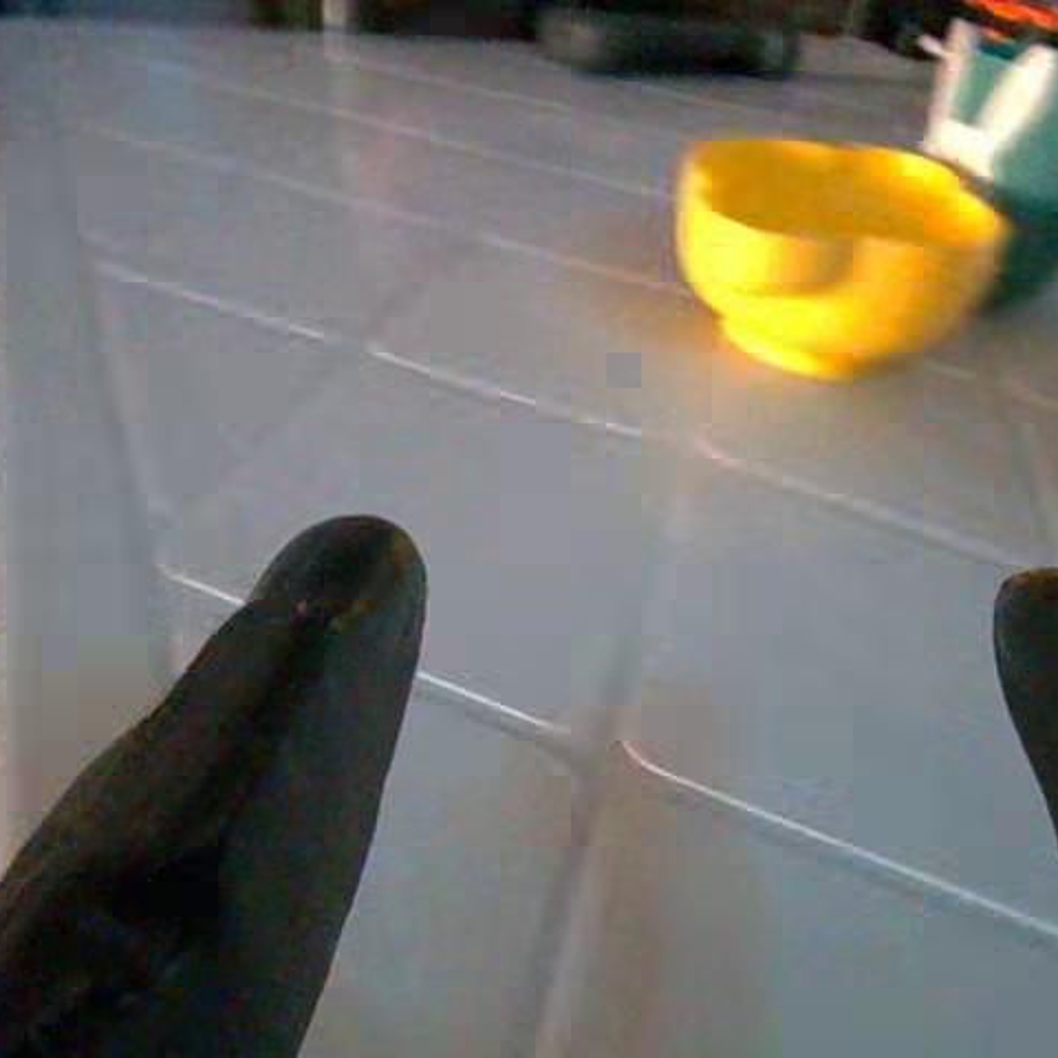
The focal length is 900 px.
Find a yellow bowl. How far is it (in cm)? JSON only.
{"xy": [840, 258], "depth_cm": 25.3}
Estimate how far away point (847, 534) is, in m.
0.235
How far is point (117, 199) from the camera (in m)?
0.338
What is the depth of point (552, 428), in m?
0.255
